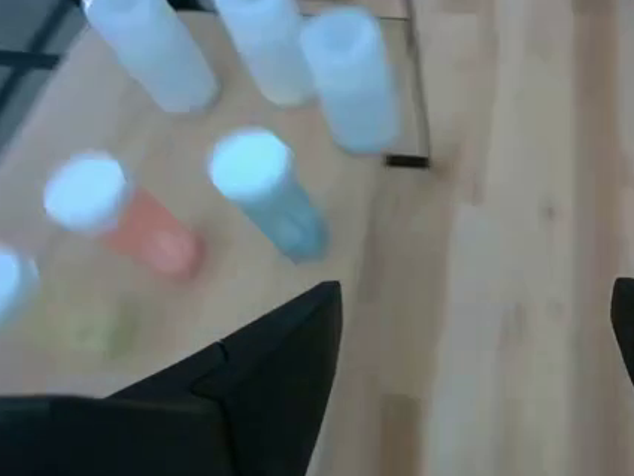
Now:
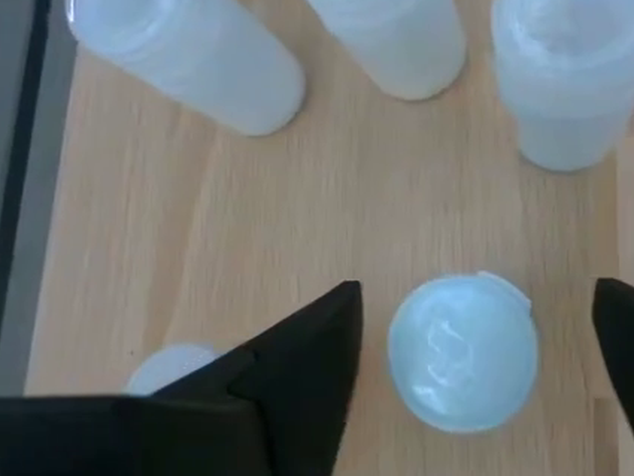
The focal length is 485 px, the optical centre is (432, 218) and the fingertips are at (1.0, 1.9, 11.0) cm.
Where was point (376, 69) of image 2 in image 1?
[260, 77]
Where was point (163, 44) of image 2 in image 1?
[136, 37]
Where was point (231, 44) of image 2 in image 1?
[175, 47]
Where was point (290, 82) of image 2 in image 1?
[207, 86]
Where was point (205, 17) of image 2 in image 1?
[162, 27]
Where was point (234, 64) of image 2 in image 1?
[174, 59]
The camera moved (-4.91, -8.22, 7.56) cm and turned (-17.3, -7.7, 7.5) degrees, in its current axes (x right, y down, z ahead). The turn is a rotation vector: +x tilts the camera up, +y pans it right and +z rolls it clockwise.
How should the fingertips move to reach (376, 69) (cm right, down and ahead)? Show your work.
Same point in image 1: (260, 77)
Lens distortion: small
With the camera's turn undone = (260, 77) rotated by (17.3, 7.7, -7.5) degrees = (284, -68)
Shift in y = -68 - 69 = -137 px
Pixels from centre = -68 - 218 = -286 px
Depth = (focal length · move down - pixels from centre · move ahead) / shift = (485 · (-8.22) - (-286) · 7.56) / (-137) = (-3986.7 - (-2162.16)) / (-137) = -1824.54 / (-137) = 13.3 cm
Right of the camera = (x - centre x) · depth / focal length = (376 - 432) · 13.3 / 485 = -1.5 cm
Down from the camera = (y - centre y) · depth / focal length = (69 - 218) · 13.3 / 485 = -4.1 cm
From the fingertips = (right, down, depth) - fingertips = (-1.5, -4.1, 13.3) - (1.0, 1.9, 11.0) = (-2.5, -6.0, 2.3) cm
Is that point where the fingertips would close? no
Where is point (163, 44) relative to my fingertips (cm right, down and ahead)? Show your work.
Same point in image 1: (136, 37)
Lens distortion: small
With the camera's turn undone = (136, 37) rotated by (17.3, 7.7, -7.5) degrees = (149, -90)
Shift in y = -90 - 44 = -134 px
Pixels from centre = -90 - 218 = -308 px
Depth = (focal length · move down - pixels from centre · move ahead) / shift = (485 · (-8.22) - (-308) · 7.56) / (-134) = (-3986.7 - (-2328.48)) / (-134) = -1658.22 / (-134) = 12.4 cm
Right of the camera = (x - centre x) · depth / focal length = (163 - 432) · 12.4 / 485 = -6.9 cm
Down from the camera = (y - centre y) · depth / focal length = (44 - 218) · 12.4 / 485 = -4.4 cm
From the fingertips = (right, down, depth) - fingertips = (-6.9, -4.4, 12.4) - (1.0, 1.9, 11.0) = (-7.9, -6.3, 1.4) cm
Is that point where the fingertips would close? no
